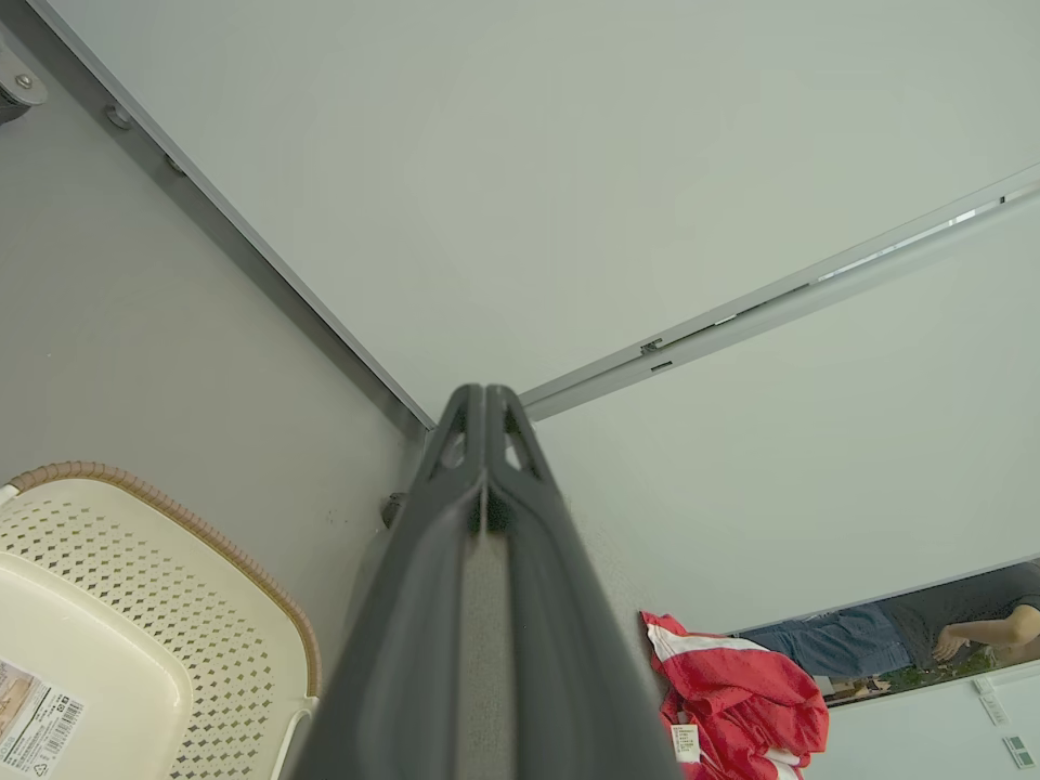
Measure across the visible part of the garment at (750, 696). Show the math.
Real size: about 15.3 cm
Edges: (666, 696), (820, 696)
Size in the image = 820 - 666 = 154 px
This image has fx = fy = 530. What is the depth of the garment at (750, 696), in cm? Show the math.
Distance = focal length * real size / size in the image = 530 * 15.3 / 154 = 52.7 cm
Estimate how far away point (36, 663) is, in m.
0.40
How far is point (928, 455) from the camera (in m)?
0.98
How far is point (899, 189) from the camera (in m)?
0.67
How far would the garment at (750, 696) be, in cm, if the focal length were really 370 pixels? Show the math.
Distance = focal length * real size / size in the image = 370 * 15.3 / 154 = 36.8 cm
